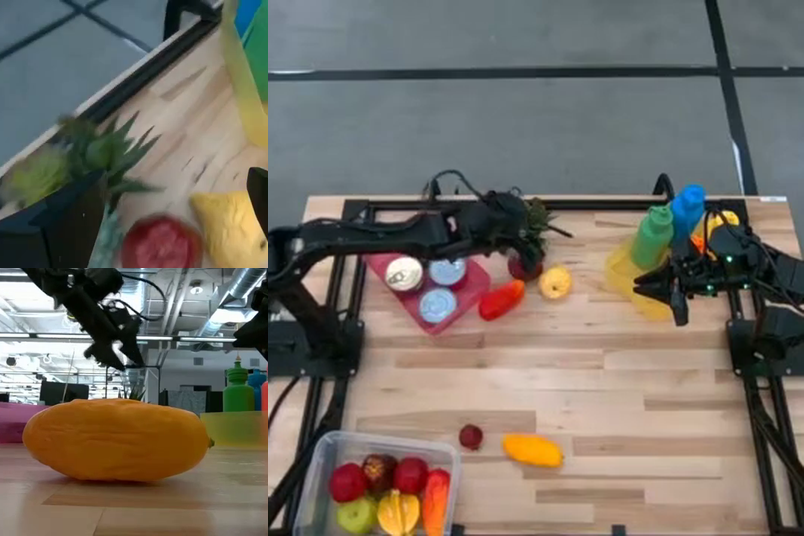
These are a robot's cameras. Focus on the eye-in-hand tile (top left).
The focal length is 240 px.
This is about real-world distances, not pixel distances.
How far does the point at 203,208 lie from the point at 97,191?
18.1 centimetres

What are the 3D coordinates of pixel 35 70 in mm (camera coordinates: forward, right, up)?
(1648, -637, 415)

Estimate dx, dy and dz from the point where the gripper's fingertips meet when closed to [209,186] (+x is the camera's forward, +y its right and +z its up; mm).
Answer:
(179, 71, -44)

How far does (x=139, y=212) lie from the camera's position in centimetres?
27.6

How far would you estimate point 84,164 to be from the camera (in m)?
0.191

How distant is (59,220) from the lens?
0.215ft

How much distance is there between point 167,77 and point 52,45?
1614 mm

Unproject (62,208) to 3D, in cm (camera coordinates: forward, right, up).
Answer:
(6.9, -2.0, -2.1)

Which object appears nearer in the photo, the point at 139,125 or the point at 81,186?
the point at 81,186

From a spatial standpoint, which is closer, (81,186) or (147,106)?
(81,186)

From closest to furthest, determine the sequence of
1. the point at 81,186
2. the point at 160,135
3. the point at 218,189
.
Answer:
the point at 81,186 < the point at 218,189 < the point at 160,135

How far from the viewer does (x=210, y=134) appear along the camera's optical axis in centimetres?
32.5

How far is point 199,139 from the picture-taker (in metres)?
0.322

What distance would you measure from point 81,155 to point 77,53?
165.6 cm

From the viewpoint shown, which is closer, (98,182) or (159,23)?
(98,182)

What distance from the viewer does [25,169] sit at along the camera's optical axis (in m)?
0.225

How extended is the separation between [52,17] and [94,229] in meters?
2.161

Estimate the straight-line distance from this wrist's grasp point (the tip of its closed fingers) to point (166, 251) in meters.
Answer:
0.100

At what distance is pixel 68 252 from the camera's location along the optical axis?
7.1 cm

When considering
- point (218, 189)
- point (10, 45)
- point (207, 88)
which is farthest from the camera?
point (10, 45)

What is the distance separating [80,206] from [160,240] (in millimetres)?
128

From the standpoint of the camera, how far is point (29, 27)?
1.884 m

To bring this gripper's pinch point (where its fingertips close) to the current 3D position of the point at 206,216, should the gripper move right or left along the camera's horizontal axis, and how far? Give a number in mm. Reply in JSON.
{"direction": "right", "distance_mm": 50}

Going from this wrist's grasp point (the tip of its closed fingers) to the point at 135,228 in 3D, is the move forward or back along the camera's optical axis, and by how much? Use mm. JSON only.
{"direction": "forward", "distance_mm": 95}

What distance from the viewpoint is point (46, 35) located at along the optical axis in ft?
5.995

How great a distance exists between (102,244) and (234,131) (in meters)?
0.226

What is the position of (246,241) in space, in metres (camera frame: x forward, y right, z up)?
(0.198, 0.097, -0.094)
